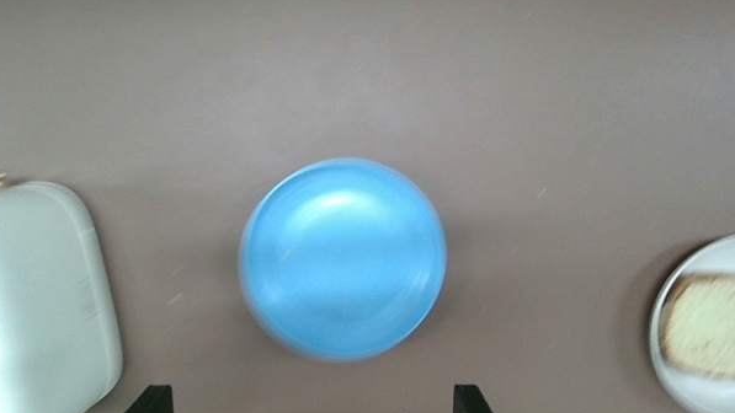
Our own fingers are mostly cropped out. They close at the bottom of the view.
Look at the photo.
Relative to the camera, the toaster sits at a depth of 35.9 cm.
Relative to the end effector, the toaster falls on the left.
In the gripper's forward direction, the gap from the tips to the blue plate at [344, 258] measures 32.2 cm.
The lateral shift required before the jaws line up with the blue plate is 0.9 cm right.
